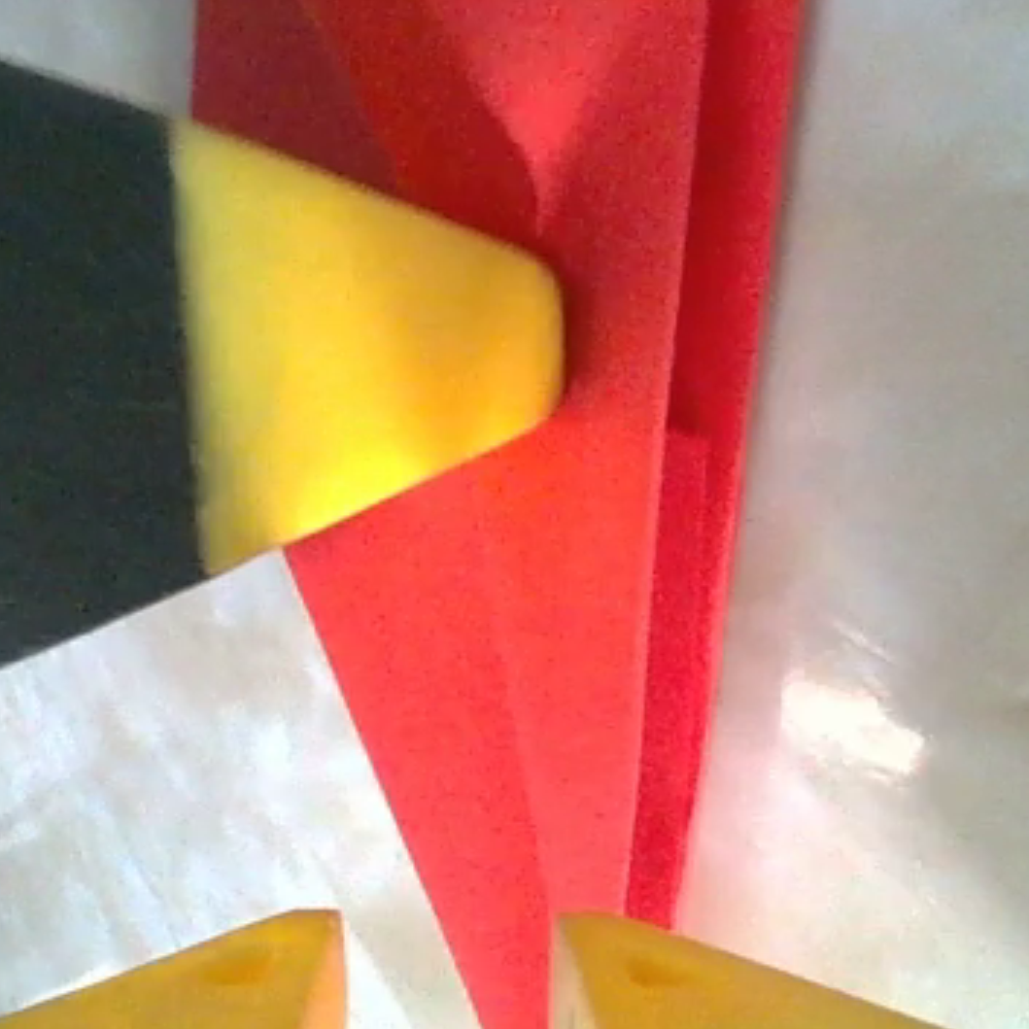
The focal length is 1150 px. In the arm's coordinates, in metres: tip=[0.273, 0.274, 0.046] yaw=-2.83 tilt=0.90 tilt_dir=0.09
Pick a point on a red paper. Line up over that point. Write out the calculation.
Red paper: pixel (517, 24)
Where the gripper would land: (732, 820)
Gap right in the image ≈ -0.029 m
Gap up in the image ≈ 0.078 m
Image right, in the arm's axes = (cos(yaw), sin(yaw)) = (cos(-2.83), sin(-2.83)) = (-0.952, -0.307)
Image up, in the arm's axes = (-sin(yaw), cos(yaw)) = (0.307, -0.952)
Move = gap right × image right + gap up × image up = -0.029 × (-0.952, -0.307) + 0.078 × (0.307, -0.952) = (0.052, -0.065) m
Target = tip + move = (0.273, 0.274) + (0.052, -0.065) = (0.325, 0.209) m
Length of the move = √(0.052² + (-0.065)²) = 0.083 m
Lined up already (within 0.02 m)? 0.083 ≥ 0.02, so no
